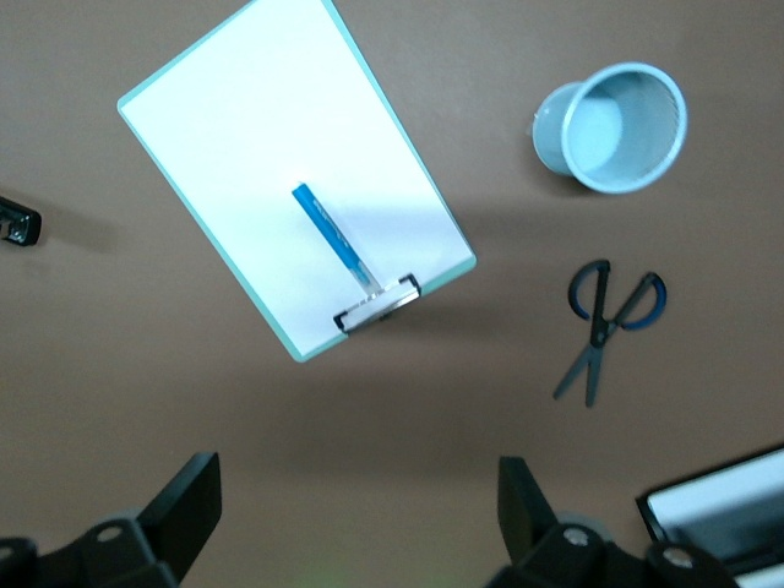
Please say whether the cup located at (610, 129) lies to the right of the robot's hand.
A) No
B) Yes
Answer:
B)
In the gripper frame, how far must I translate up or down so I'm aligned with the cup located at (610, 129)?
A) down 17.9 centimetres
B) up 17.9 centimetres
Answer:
B)
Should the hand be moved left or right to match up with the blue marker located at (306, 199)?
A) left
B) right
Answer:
A)
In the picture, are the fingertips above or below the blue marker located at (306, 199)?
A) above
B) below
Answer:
B)
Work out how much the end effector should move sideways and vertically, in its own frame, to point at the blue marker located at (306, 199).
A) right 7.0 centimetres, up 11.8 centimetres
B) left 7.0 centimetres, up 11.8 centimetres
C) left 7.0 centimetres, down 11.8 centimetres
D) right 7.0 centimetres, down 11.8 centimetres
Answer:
B)
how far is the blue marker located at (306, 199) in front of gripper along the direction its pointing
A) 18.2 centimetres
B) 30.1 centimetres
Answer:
B)
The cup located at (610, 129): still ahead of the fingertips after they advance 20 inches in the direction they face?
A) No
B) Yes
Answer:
A)
